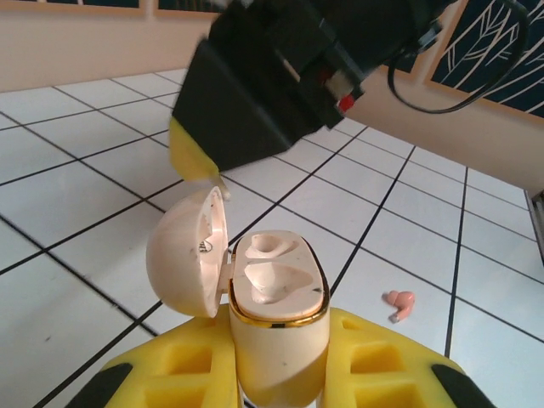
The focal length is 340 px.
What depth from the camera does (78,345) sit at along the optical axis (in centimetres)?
20.6

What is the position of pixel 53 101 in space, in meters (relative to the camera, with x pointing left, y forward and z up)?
(0.300, 0.462, 0.145)

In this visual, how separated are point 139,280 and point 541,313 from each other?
379 mm

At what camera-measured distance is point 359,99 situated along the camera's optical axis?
732 mm

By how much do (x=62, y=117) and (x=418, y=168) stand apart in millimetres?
536

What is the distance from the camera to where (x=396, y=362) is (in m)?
0.07

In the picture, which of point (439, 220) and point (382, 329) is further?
point (439, 220)

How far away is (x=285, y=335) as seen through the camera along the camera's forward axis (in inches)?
2.49

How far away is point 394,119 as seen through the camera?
71.2 cm

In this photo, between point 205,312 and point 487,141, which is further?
point 487,141

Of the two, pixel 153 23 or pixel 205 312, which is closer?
pixel 205 312

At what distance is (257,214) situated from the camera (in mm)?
358

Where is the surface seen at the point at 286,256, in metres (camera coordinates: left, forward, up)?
(-0.004, 0.087, -0.013)

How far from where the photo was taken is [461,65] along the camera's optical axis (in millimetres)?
623

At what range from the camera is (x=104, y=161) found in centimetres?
37.3

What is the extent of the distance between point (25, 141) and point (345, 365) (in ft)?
1.42
